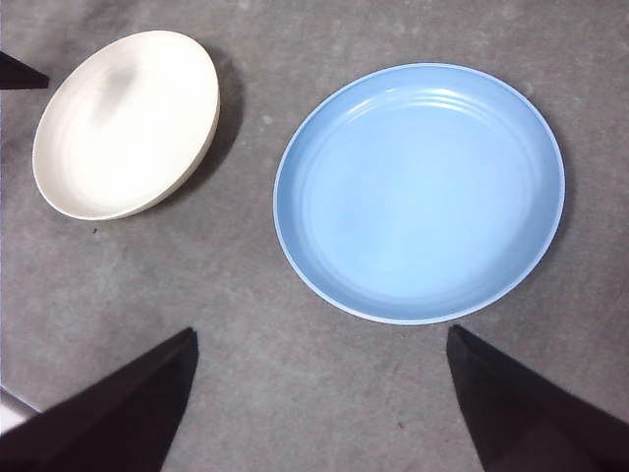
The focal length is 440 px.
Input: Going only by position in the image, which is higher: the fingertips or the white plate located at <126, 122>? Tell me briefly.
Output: The white plate located at <126, 122> is higher in the image.
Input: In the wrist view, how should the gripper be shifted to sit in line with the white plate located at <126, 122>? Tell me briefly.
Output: Adjust 19.2 centimetres to the left and 1.7 centimetres up.
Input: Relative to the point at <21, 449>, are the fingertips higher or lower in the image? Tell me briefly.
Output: In the image, the fingertips appear higher than the point at <21, 449>.
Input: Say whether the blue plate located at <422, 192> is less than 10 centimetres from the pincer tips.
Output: No
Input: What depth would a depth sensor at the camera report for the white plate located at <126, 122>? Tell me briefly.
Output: It's about 43.5 centimetres away.
